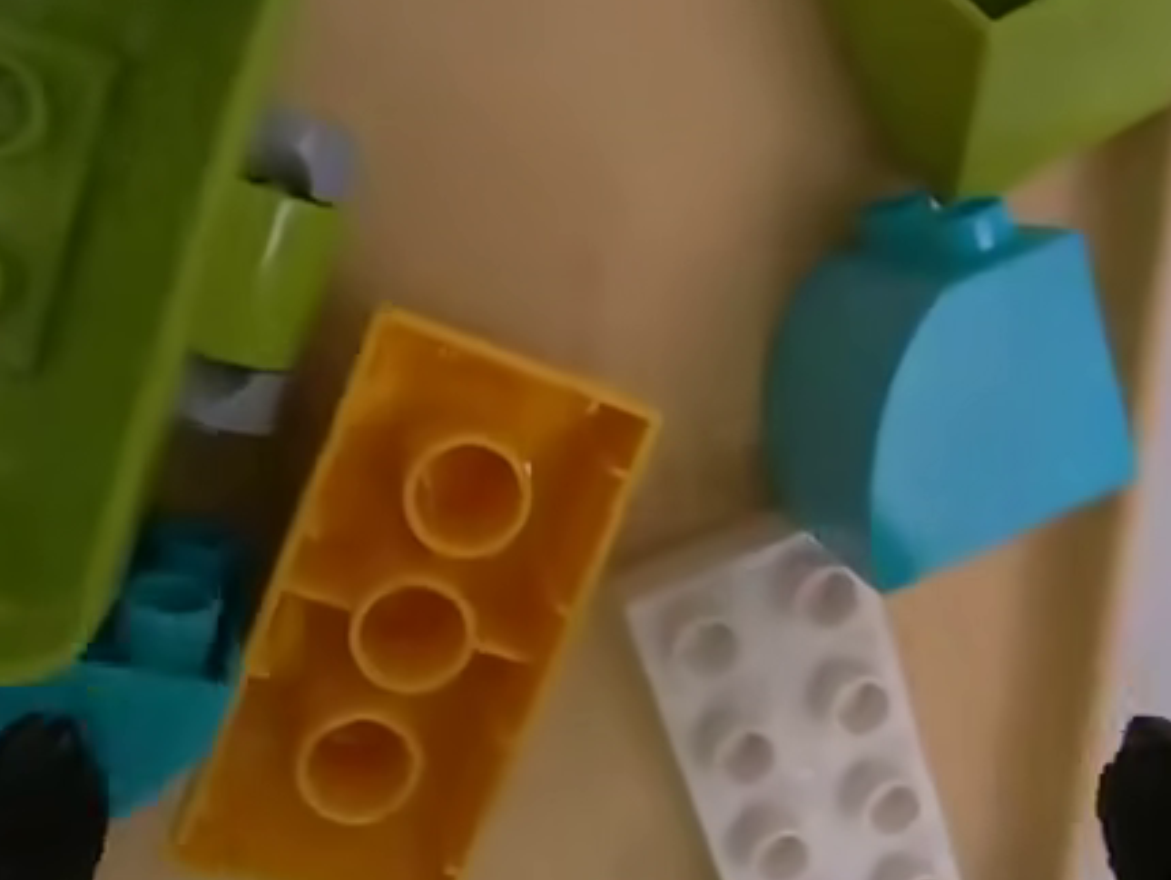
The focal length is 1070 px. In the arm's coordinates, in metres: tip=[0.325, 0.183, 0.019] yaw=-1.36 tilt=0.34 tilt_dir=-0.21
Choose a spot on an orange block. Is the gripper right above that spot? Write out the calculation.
Orange block: pixel (477, 469)
Going straight down, the gripper lands at: (572, 703)
Error right in the image ≈ -0.009 m
Error up in the image ≈ 0.023 m
Image right, in the arm's axes = (cos(yaw), sin(yaw)) = (cos(-1.36), sin(-1.36)) = (0.209, -0.978)
Image up, in the arm's axes = (-sin(yaw), cos(yaw)) = (0.978, 0.209)
Move = error right * image right + error up * image up = -0.009 * (0.209, -0.978) + 0.023 * (0.978, 0.209) = (0.021, 0.014) m
New position = tip + move = (0.325, 0.183) + (0.021, 0.014) = (0.346, 0.197) m
Distance to move = sqrt(0.021^2 + 0.014^2) = 0.025 m
Lined up (within 0.02 m)? 0.025 >= 0.02, so no
